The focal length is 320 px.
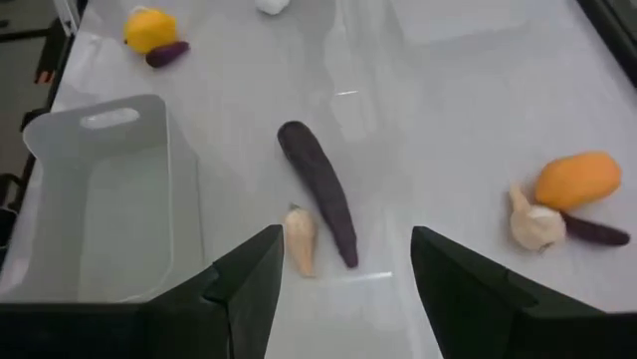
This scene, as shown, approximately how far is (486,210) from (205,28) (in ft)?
1.482

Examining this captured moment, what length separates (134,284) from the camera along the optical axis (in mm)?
319

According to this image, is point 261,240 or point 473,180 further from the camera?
point 473,180

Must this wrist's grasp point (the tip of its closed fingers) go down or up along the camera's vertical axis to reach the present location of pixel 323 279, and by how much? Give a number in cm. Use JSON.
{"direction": "down", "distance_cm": 7.6}

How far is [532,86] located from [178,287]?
1.497 feet

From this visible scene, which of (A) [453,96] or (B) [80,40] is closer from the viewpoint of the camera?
(A) [453,96]

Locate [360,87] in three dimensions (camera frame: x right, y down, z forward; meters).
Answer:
(0.052, -0.120, 0.408)

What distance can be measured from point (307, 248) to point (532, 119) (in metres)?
0.300

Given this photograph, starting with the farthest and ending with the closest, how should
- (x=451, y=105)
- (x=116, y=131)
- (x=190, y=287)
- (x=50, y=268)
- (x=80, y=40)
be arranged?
1. (x=80, y=40)
2. (x=451, y=105)
3. (x=116, y=131)
4. (x=50, y=268)
5. (x=190, y=287)

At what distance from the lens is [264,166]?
36.9 centimetres

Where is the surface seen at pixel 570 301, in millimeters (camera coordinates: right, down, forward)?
(48, 23, 61)

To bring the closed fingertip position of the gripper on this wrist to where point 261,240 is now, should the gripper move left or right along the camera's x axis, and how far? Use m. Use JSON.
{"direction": "left", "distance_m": 0.027}

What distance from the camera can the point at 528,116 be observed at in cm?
37.2

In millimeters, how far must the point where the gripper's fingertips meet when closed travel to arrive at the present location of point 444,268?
34

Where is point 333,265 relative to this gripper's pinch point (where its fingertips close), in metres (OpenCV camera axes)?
(0.003, 0.063, 0.208)

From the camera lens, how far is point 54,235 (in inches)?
12.10

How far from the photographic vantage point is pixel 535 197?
0.311 metres

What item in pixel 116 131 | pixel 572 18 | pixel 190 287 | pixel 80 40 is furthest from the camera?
pixel 80 40

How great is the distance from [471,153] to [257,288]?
0.342 meters

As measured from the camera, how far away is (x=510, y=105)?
1.249 ft

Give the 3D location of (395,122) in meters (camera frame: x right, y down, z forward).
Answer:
(0.090, -0.071, 0.382)

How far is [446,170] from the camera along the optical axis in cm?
35.1

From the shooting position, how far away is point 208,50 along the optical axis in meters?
0.456

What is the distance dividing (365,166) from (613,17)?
14.94 inches

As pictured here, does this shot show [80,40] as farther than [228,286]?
Yes

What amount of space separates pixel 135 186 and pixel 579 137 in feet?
1.647

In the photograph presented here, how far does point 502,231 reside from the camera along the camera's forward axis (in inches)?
12.55
